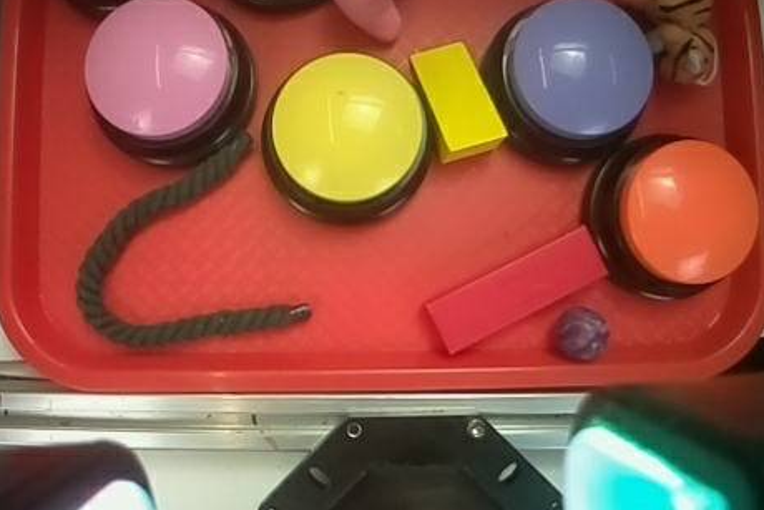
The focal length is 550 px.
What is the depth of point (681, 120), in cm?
29.3
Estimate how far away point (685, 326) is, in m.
0.288
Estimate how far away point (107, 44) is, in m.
0.262
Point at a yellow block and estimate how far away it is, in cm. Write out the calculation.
Location: (457, 100)
Edges: (442, 45), (475, 153)
Size in the image = √((475 - 442)² + (153 - 45)²) = 113 px
Real size ≈ 5.9 cm
Distance from the camera = focal length · real size / size in the image = 550 · 5.9 / 113 = 28.7 cm
